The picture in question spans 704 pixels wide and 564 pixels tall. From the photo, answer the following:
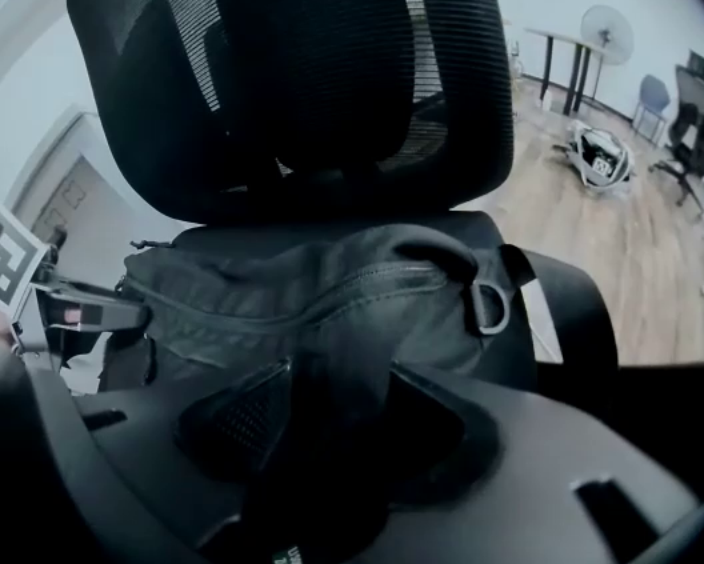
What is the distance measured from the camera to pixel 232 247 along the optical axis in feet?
0.726

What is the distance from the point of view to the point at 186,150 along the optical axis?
6.39 inches

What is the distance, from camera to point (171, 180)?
0.194 metres

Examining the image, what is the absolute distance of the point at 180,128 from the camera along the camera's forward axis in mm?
140

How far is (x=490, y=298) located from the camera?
0.124 m

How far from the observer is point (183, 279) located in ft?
0.609

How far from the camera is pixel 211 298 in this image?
179 mm

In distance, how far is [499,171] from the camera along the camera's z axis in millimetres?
157

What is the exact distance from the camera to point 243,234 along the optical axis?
0.780ft
